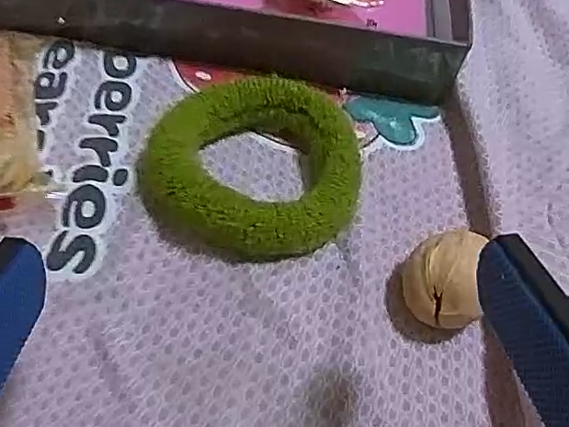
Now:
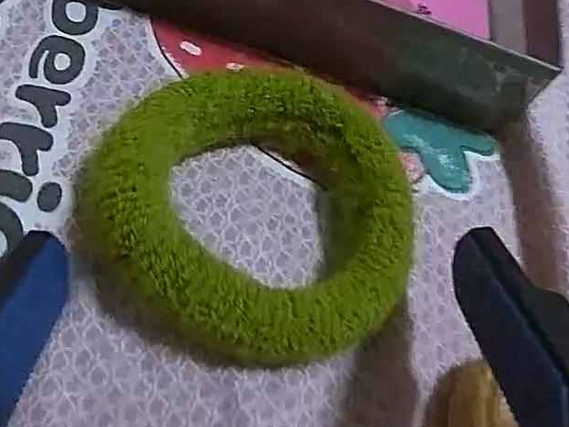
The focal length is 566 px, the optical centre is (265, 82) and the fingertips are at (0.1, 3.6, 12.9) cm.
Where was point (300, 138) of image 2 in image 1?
[281, 120]
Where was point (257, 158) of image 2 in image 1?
[255, 139]
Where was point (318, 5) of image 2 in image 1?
[290, 32]
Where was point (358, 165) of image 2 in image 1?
[319, 129]
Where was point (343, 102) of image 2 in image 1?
[306, 92]
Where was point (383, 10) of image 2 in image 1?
[339, 28]
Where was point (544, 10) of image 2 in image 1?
[462, 7]
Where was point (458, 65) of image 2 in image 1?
[398, 58]
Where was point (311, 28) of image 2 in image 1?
[287, 50]
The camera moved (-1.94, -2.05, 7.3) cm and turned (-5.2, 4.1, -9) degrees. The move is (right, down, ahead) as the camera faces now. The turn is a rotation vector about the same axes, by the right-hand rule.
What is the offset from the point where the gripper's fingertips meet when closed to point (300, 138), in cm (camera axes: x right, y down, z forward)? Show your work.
Match in image 1: (281, 120)
Lens distortion: small
With the camera's turn undone = (281, 120) rotated by (5.2, -4.1, 9) degrees = (239, 68)
Parallax in y = 68 − 138 = -70 px
Pixels from centre = 68 − 82 = -14 px
Depth = (focal length × move down − pixels from centre × move ahead) / parallax = (566 × (-2.05) − (-14) × 7.3) / (-70) = (-1160.3 − (-102.2)) / (-70) = -1058.1 / (-70) = 15.1 cm
Right of the camera = (x − centre x) × depth / focal length = (300 − 265) × 15.1 / 566 = 0.9 cm
Down from the camera = (y − centre y) × depth / focal length = (138 − 82) × 15.1 / 566 = 1.5 cm
From the fingertips = (right, down, depth) − fingertips = (0.9, 1.5, 15.1) − (0.1, 3.6, 12.9) = (0.8, -2.1, 2.2) cm
Between the fingers? no
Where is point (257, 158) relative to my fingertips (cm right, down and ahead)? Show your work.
Match in image 1: (255, 139)
Lens distortion: small
With the camera's turn undone = (255, 139) rotated by (5.2, -4.1, 9) degrees = (210, 82)
Parallax in y = 82 − 158 = -76 px
Pixels from centre = 82 − 82 = 0 px
Depth = (focal length × move down − pixels from centre × move ahead) / parallax = (566 × (-2.05) − 0 × 7.3) / (-76) = (-1160.3 − 0) / (-76) = -1160.3 / (-76) = 15.3 cm
Right of the camera = (x − centre x) × depth / focal length = (257 − 265) × 15.3 / 566 = -0.2 cm
Down from the camera = (y − centre y) × depth / focal length = (158 − 82) × 15.3 / 566 = 2.1 cm
From the fingertips = (right, down, depth) − fingertips = (-0.2, 2.1, 15.3) − (0.1, 3.6, 12.9) = (-0.3, -1.5, 2.4) cm
Between the fingers? no
